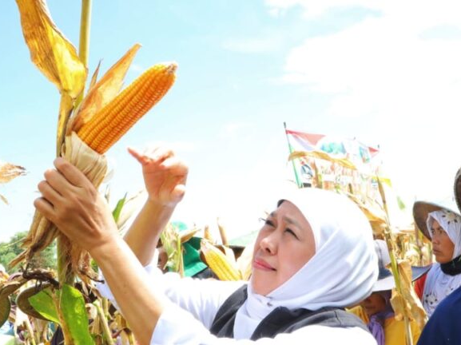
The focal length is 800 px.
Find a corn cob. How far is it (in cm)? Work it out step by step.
Position in the image: (128, 107)
Opposite edges: (87, 144), (175, 64)
Size in the image = √((175 − 87)² + (144 − 64)²) = 119 px
True size ≈ 16.8 cm
Depth = focal length × true size ÷ size in the image = 800 × 16.8 ÷ 119 = 112.9 cm
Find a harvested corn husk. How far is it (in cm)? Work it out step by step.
Position in the image: (97, 140)
Opposite edges: (29, 260), (137, 47)
Size in the image = √((137 − 29)² + (260 − 47)²) = 239 px
True size ≈ 34.5 cm
Depth = focal length × true size ÷ size in the image = 800 × 34.5 ÷ 239 = 115.5 cm
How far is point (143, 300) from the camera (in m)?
1.190
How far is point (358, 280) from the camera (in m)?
1.441
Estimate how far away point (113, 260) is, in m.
1.173
